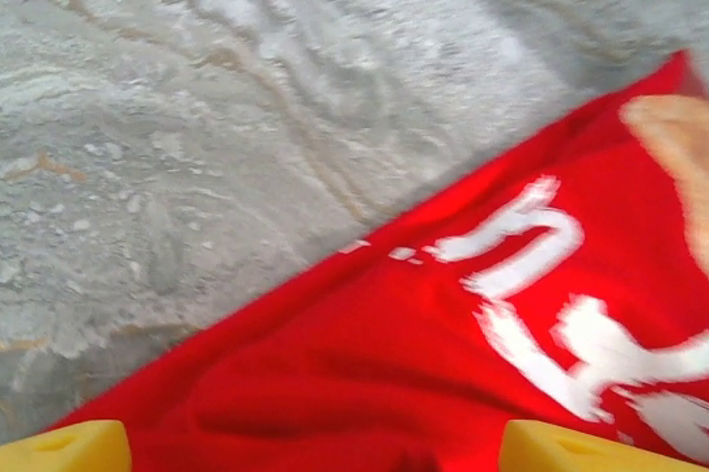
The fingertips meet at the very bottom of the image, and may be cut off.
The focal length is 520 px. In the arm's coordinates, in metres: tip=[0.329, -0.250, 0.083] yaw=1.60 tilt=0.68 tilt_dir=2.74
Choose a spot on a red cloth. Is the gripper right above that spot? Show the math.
Red cloth: at (318, 433)
Spot straight below the gripper: (261, 417)
Error right in the picture ≈ 0.015 m
Error up in the picture ≈ -0.003 m
Picture right, in the arm's axes = (cos(yaw), sin(yaw)) = (cos(1.60), sin(1.60)) = (-0.029, 1.000)
Picture up, in the arm's axes = (-sin(yaw), cos(yaw)) = (-1.000, -0.029)
Move = error right × picture right + error up × picture up = 0.015 × (-0.029, 1.000) + (-0.003) × (-1.000, -0.029) = (0.003, 0.015) m
New position = tip + move = (0.329, -0.250) + (0.003, 0.015) = (0.332, -0.235) m
Length of the move = √(0.003² + 0.015²) = 0.015 m
Lined up (within 0.02 m)? 0.015 < 0.02, so yes
